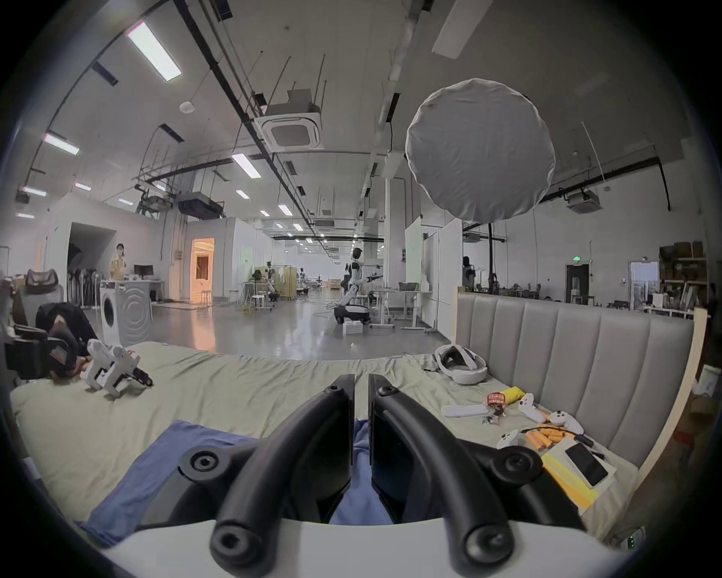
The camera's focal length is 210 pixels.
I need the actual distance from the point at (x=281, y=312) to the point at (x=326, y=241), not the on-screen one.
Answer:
10.2 feet
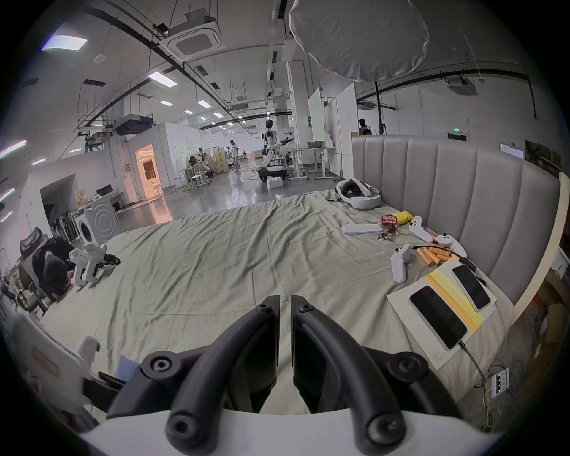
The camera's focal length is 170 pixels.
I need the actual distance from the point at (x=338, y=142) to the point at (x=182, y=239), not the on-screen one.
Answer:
11.3 feet
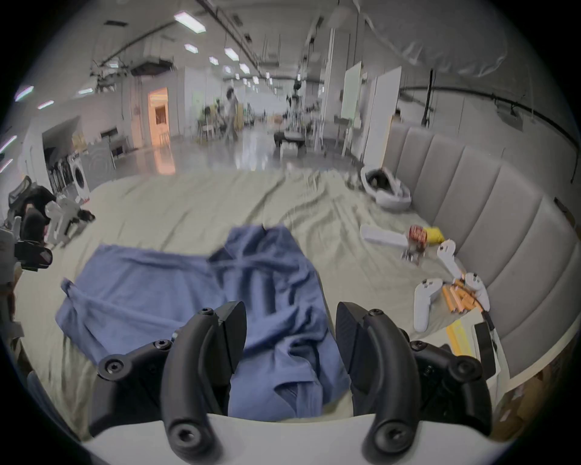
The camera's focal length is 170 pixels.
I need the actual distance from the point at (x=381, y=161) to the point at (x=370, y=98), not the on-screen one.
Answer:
9.3 feet
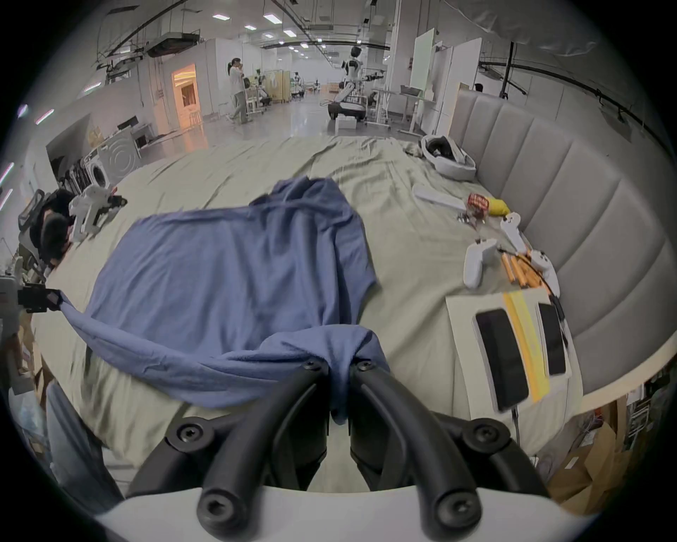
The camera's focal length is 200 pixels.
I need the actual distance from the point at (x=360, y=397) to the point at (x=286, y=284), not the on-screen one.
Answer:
0.8 feet
